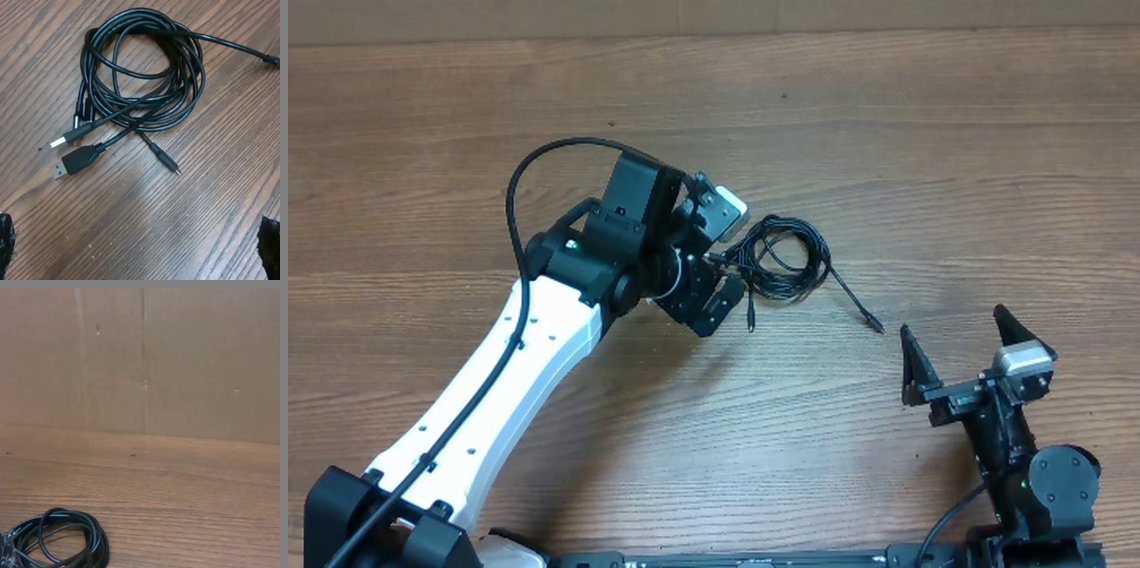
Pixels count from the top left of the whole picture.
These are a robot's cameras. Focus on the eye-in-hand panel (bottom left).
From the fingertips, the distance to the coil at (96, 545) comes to 24.3 cm.
